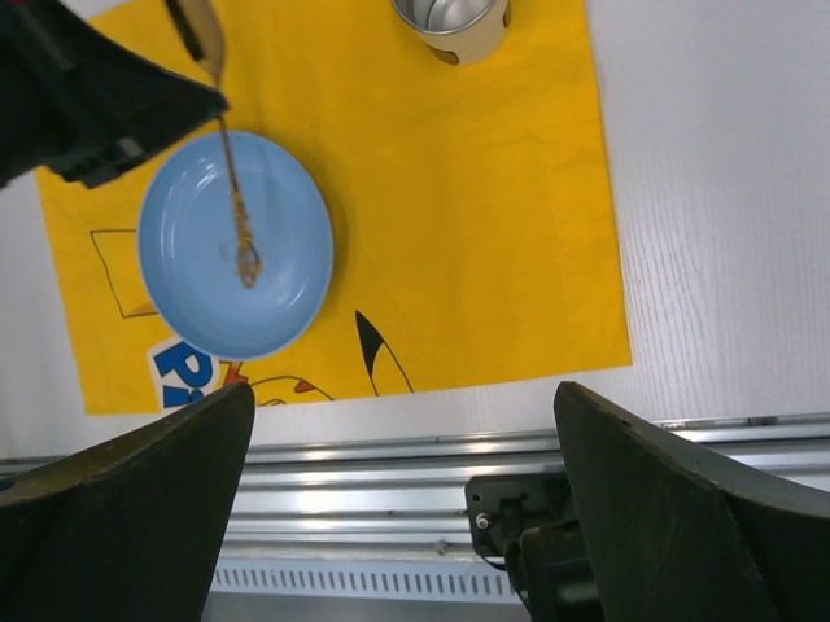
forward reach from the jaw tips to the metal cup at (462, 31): 26.4 centimetres
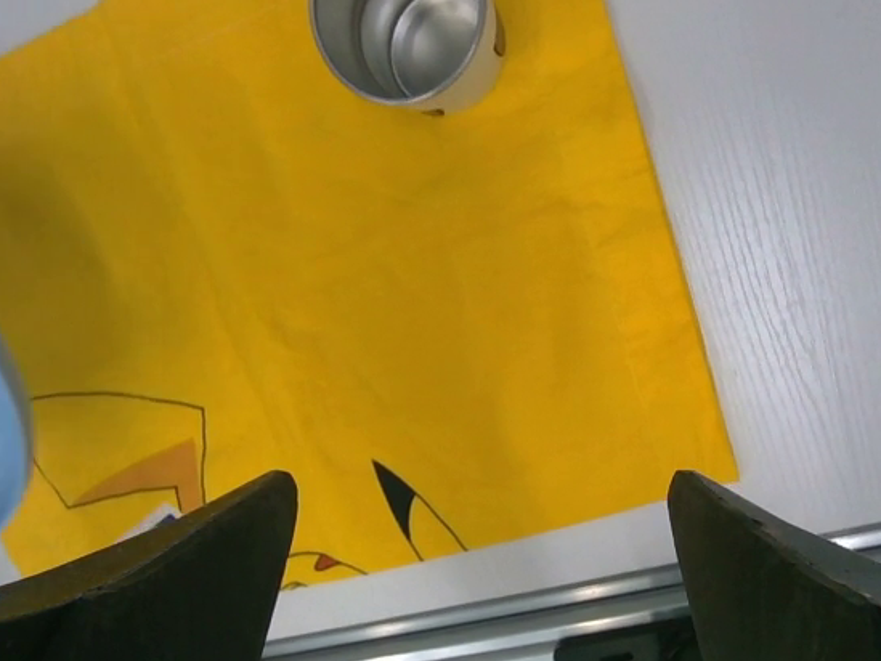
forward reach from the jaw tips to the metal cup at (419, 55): 28.0 centimetres
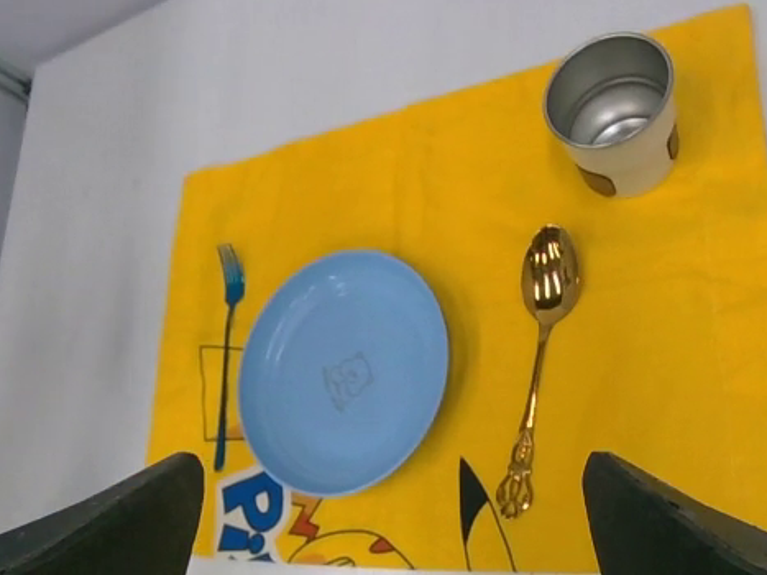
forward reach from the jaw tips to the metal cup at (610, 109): 33.8 centimetres
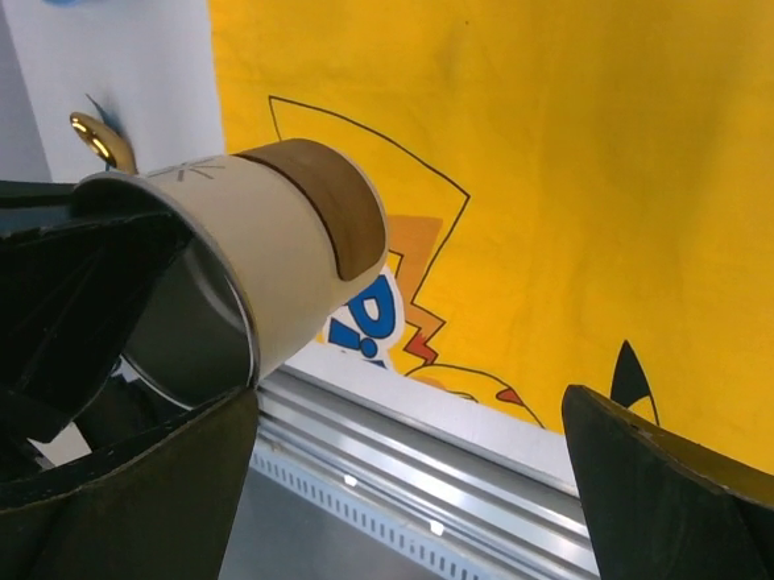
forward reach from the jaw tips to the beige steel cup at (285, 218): 4.1 centimetres
